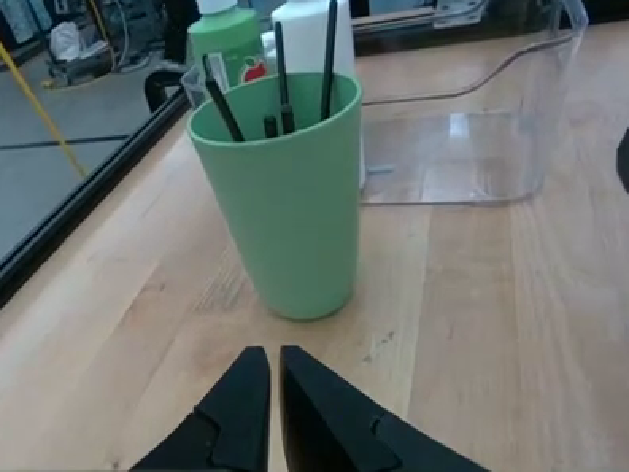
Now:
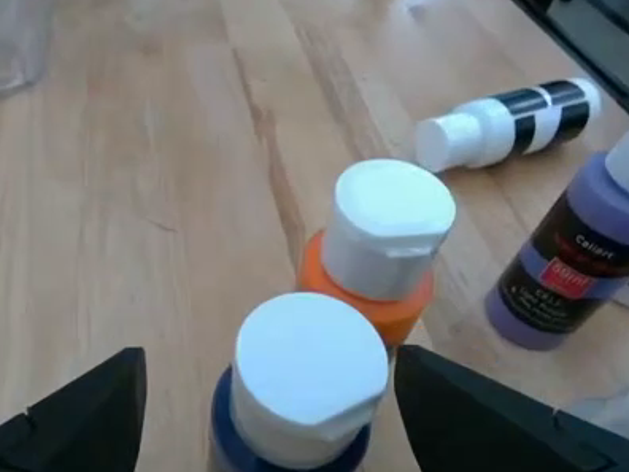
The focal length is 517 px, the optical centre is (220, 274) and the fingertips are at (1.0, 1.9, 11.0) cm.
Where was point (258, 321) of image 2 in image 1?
out of view
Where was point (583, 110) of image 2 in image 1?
out of view
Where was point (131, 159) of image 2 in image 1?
out of view
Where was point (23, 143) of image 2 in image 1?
[538, 245]
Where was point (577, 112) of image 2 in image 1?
out of view
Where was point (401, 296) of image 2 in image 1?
out of view
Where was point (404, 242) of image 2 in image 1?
out of view
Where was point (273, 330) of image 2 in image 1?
out of view
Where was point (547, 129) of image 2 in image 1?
out of view
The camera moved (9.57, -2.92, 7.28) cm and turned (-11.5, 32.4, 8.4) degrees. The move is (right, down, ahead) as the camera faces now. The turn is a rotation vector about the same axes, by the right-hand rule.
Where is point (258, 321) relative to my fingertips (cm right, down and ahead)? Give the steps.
Same point in image 1: out of view, so can't triangulate
Depth by eye ≈ 9.3 cm
Right of the camera = (x - centre x) · depth / focal length = (258 - 220) · 9.3 / 517 = 0.7 cm
Down from the camera = (y - centre y) · depth / focal length = (321 - 274) · 9.3 / 517 = 0.8 cm
From the fingertips = (right, down, depth) - fingertips = (0.7, 0.8, 9.3) - (1.0, 1.9, 11.0) = (-0.3, -1.1, -1.7) cm
Would closing now pinch that exact spot? maybe
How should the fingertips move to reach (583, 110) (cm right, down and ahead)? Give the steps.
Same point in image 1: out of view, so can't triangulate
Depth by eye ≈ 26.6 cm
Right of the camera ≈ 19.0 cm
Down from the camera ≈ -8.6 cm
From the fingertips = (right, down, depth) - fingertips = (19.0, -8.6, 26.6) - (1.0, 1.9, 11.0) = (18.0, -10.5, 15.6) cm
Would closing now pinch that exact spot? no
